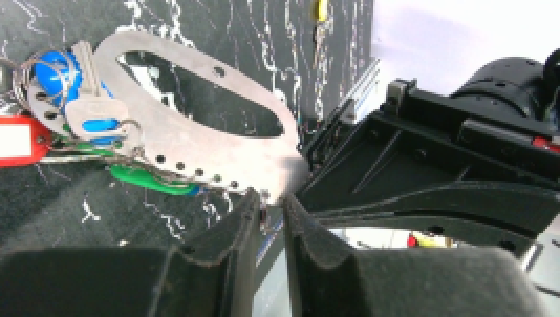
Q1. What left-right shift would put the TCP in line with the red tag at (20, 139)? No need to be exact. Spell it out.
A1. left by four inches

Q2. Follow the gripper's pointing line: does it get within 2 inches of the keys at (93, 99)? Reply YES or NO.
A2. NO

